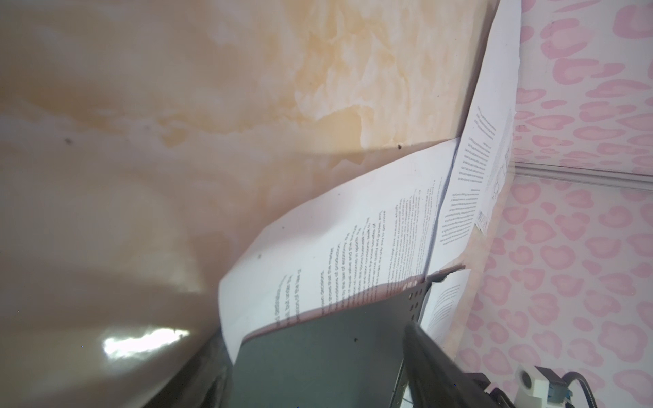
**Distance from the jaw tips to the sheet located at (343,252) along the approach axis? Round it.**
Approx. 5 centimetres.

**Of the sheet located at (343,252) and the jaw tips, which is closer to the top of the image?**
The sheet located at (343,252).

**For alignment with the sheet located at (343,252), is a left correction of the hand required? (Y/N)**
N.

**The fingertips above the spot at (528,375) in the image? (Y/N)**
Y.

